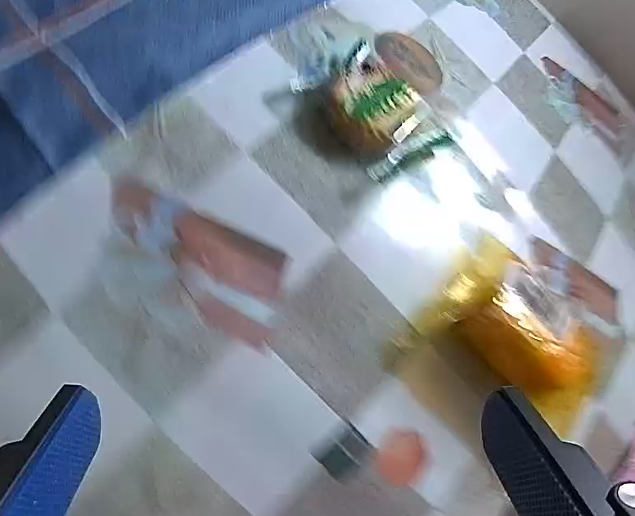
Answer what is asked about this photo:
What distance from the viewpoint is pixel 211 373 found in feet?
0.712

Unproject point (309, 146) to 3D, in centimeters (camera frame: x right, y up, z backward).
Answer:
(-0.4, 6.0, -26.6)

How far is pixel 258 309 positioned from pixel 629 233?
297mm

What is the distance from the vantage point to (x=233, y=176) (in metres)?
0.247

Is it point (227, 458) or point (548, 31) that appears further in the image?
point (548, 31)

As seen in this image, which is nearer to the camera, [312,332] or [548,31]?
[312,332]

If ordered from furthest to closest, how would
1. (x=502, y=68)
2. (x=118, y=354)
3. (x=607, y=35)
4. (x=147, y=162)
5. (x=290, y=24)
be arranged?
(x=607, y=35)
(x=502, y=68)
(x=290, y=24)
(x=147, y=162)
(x=118, y=354)

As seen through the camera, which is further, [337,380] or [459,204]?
[459,204]

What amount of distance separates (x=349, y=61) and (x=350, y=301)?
0.456 ft

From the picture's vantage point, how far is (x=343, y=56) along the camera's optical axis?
29.3 centimetres

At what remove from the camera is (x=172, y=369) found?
212 millimetres

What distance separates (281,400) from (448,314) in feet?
0.314

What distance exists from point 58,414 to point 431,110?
0.909ft

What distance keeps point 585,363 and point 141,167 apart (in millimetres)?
255

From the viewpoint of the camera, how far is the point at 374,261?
259mm

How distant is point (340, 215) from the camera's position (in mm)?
261

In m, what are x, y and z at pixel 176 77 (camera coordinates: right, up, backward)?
(-0.076, 0.098, -0.253)

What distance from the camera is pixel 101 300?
21.0cm

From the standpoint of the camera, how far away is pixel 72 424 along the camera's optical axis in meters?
0.094

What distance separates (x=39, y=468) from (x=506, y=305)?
0.708 feet

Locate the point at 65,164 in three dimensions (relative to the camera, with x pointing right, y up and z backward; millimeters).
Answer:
(-123, 46, -220)

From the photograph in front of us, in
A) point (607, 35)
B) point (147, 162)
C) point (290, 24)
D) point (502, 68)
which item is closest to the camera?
point (147, 162)

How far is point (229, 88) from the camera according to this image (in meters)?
0.261
